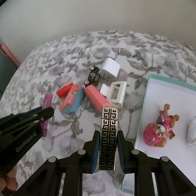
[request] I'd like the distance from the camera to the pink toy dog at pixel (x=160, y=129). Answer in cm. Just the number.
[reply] 12.3
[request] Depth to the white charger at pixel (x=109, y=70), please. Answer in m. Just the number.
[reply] 0.214
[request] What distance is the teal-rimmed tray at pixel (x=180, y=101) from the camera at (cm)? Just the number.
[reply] 16.1
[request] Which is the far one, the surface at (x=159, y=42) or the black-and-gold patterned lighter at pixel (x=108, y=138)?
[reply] surface at (x=159, y=42)
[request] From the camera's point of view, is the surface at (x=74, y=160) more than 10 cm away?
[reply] No.
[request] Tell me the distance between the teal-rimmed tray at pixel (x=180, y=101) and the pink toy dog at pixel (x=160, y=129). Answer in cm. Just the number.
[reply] 10.3
